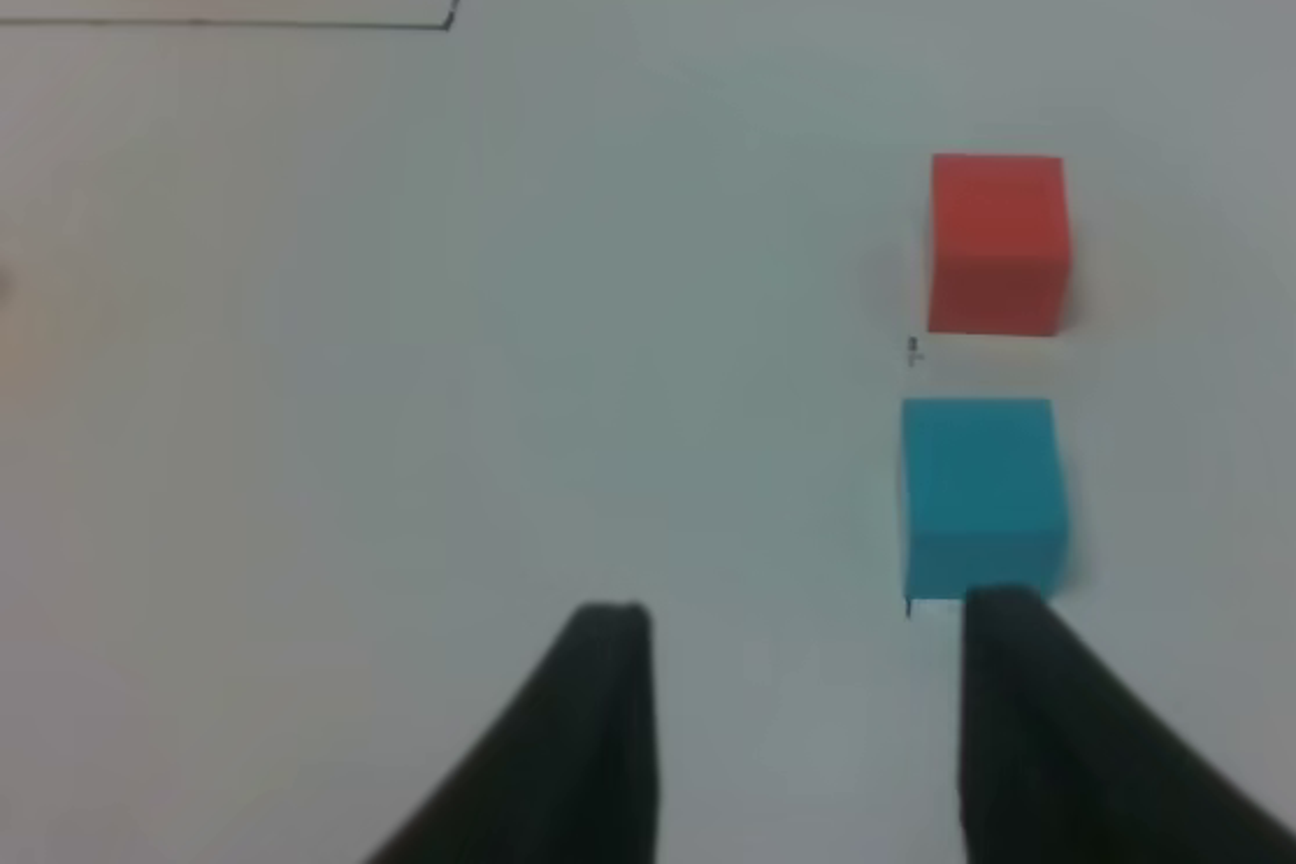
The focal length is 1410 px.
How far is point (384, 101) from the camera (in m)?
0.514
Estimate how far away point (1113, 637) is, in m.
0.376
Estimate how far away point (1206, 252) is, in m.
0.460
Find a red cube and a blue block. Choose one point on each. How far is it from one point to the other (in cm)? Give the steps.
Red cube: at (1004, 249), depth: about 41.3 cm
Blue block: at (983, 474), depth: about 36.6 cm
Difference in the image plane: about 6.2 cm
Depth difference = 41.3 - 36.6 = 4.7 cm
Distance = sqrt(difference in the image plane^2 + depth difference^2) = sqrt(6.2^2 + 4.7^2) = 7.8 cm
